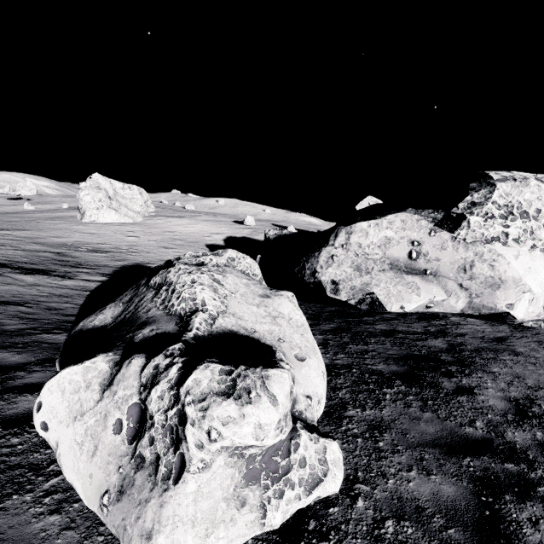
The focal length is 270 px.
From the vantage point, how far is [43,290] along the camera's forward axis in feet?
42.9

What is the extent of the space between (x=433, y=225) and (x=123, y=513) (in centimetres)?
1498

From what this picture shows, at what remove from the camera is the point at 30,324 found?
837 cm

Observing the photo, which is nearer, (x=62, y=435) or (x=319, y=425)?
(x=62, y=435)

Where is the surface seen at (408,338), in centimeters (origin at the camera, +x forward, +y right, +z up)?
(1057, 527, -260)

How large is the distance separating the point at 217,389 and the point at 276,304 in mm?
3277

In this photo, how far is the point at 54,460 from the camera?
3.43m

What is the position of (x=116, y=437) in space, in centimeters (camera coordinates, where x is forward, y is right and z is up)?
(279, -159, -170)

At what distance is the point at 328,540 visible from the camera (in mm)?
2824

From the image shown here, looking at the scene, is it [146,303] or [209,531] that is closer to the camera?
[209,531]

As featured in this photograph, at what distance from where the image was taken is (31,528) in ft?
8.57

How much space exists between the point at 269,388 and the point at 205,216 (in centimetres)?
5765

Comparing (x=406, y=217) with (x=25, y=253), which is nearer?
(x=406, y=217)

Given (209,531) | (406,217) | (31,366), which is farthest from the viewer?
(406,217)

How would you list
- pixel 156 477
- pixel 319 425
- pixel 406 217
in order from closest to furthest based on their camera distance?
1. pixel 156 477
2. pixel 319 425
3. pixel 406 217

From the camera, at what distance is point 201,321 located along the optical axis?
396cm

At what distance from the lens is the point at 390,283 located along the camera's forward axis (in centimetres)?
1338

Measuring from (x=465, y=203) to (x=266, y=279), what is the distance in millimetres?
13421

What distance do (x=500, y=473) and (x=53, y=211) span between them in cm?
6967

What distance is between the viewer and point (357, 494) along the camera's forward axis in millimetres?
3406

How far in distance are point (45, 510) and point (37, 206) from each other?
77422mm

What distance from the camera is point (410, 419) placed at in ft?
17.1

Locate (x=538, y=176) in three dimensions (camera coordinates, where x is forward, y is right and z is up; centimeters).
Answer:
(1253, 1224, 440)
